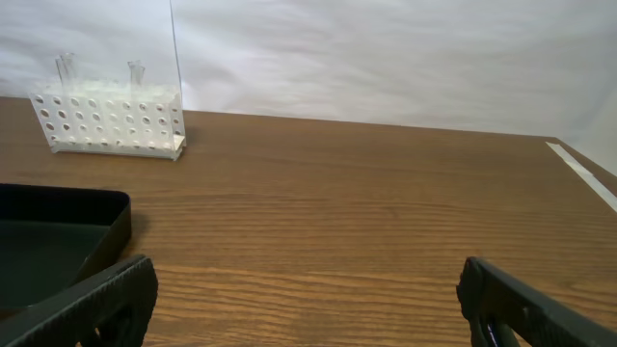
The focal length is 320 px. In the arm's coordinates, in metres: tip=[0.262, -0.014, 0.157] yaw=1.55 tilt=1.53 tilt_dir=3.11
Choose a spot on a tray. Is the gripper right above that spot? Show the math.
Tray: at (65, 225)
Spot straight below the gripper: below the picture
Error right in the picture ≈ -0.250 m
Error up in the picture ≈ 0.187 m
Picture right, in the arm's axes = (cos(yaw), sin(yaw)) = (cos(1.55), sin(1.55)) = (0.021, 1.000)
Picture up, in the arm's axes = (-sin(yaw), cos(yaw)) = (-1.000, 0.021)
Move = error right × picture right + error up × picture up = -0.250 × (0.021, 1.000) + 0.187 × (-1.000, 0.021) = (-0.192, -0.246) m
Target = tip + move = (0.262, -0.014) + (-0.192, -0.246) = (0.070, -0.260) m
Length of the move = √((-0.192)² + (-0.246)²) = 0.312 m
Lined up (within 0.02 m)? 0.312 ≥ 0.02, so no
